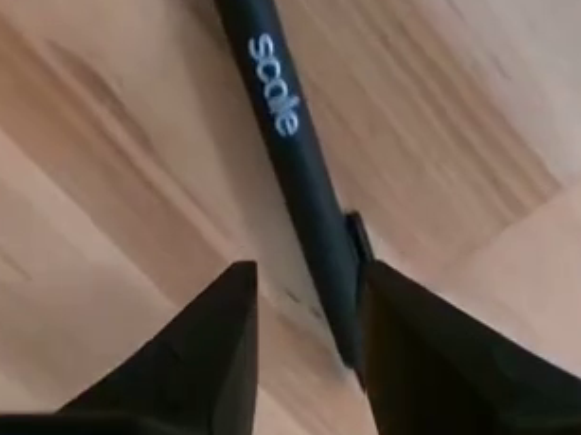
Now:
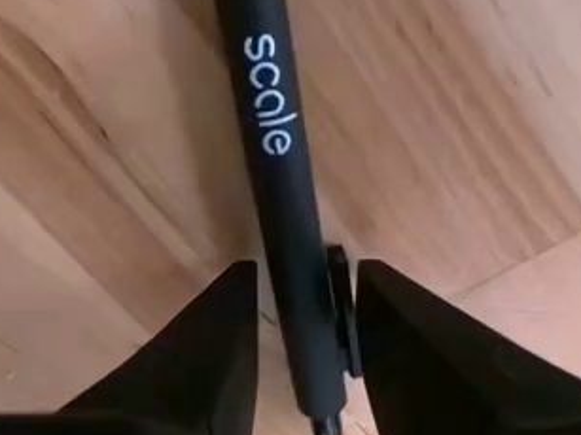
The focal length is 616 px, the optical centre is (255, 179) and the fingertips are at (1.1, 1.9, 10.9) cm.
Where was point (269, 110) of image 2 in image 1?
[276, 98]
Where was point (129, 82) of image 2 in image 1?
[161, 87]
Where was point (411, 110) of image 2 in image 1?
[397, 100]
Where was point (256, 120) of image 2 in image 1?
[267, 108]
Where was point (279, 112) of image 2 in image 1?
[284, 99]
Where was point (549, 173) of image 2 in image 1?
[519, 148]
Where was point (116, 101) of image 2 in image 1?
[153, 107]
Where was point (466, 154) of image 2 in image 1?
[447, 136]
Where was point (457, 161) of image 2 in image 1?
[440, 143]
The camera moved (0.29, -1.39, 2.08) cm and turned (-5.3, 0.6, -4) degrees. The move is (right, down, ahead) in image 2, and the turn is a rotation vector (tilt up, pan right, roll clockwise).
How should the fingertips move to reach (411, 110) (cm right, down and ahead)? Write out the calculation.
Same point in image 1: (397, 100)
Lens distortion: small
Corrected for the turn = (397, 100) rotated by (5.3, -0.6, 4) degrees = (400, 52)
Parallax in y = 52 - 110 = -58 px
Pixels from centre = 52 - 179 = -127 px
Depth = (focal length * move down - pixels from centre * move ahead) / parallax = (616 * (-1.39) - (-127) * 2.08) / (-58) = (-856.24 - (-264.16)) / (-58) = -592.08 / (-58) = 10.2 cm
Right of the camera = (x - centre x) * depth / focal length = (411 - 255) * 10.2 / 616 = 2.6 cm
Down from the camera = (y - centre y) * depth / focal length = (110 - 179) * 10.2 / 616 = -1.1 cm
From the fingertips = (right, down, depth) - fingertips = (2.6, -1.1, 10.2) - (1.1, 1.9, 10.9) = (1.5, -3.0, -0.7) cm
Between the fingers? no
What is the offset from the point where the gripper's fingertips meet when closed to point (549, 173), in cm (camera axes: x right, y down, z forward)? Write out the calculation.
Same point in image 1: (519, 148)
Lens distortion: small
Corrected for the turn = (519, 148) rotated by (5.3, -0.6, 4) degrees = (517, 109)
Parallax in y = 109 - 173 = -64 px
Pixels from centre = 109 - 179 = -70 px
Depth = (focal length * move down - pixels from centre * move ahead) / parallax = (616 * (-1.39) - (-70) * 2.08) / (-64) = (-856.24 - (-145.6)) / (-64) = -710.64 / (-64) = 11.1 cm
Right of the camera = (x - centre x) * depth / focal length = (549 - 255) * 11.1 / 616 = 5.3 cm
Down from the camera = (y - centre y) * depth / focal length = (173 - 179) * 11.1 / 616 = -0.1 cm
From the fingertips = (right, down, depth) - fingertips = (5.3, -0.1, 11.1) - (1.1, 1.9, 10.9) = (4.2, -2.0, 0.2) cm
Between the fingers? maybe
